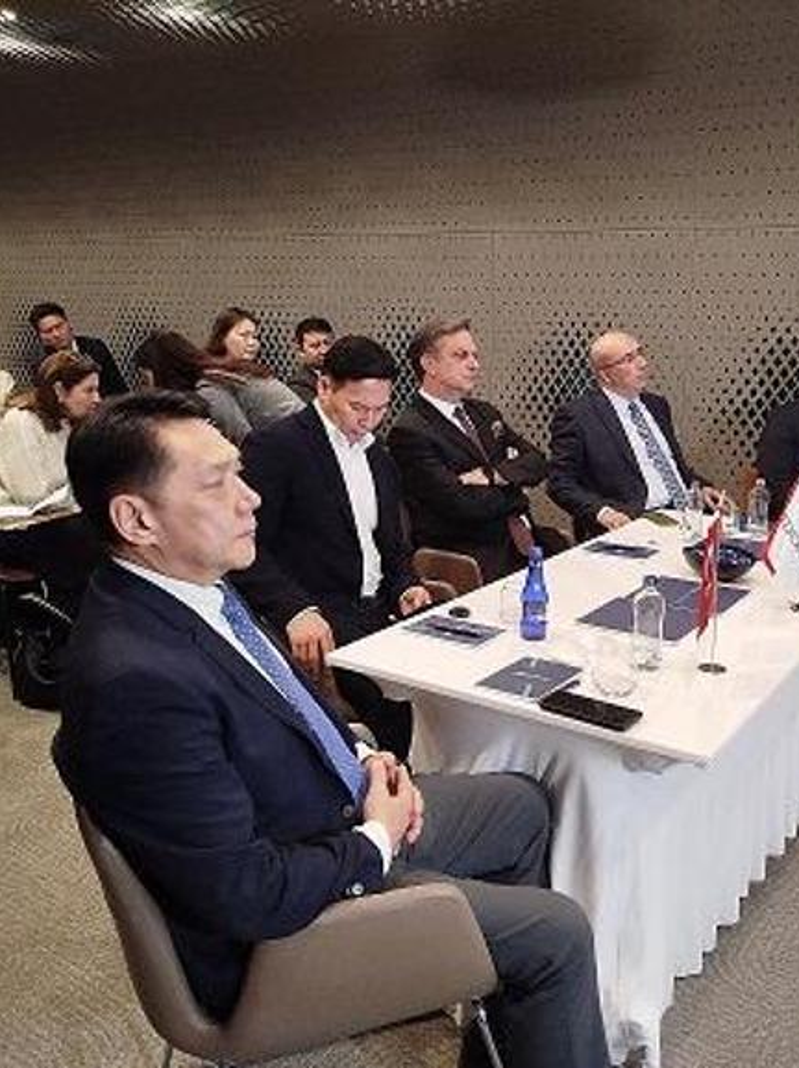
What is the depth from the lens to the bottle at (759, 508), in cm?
292.6
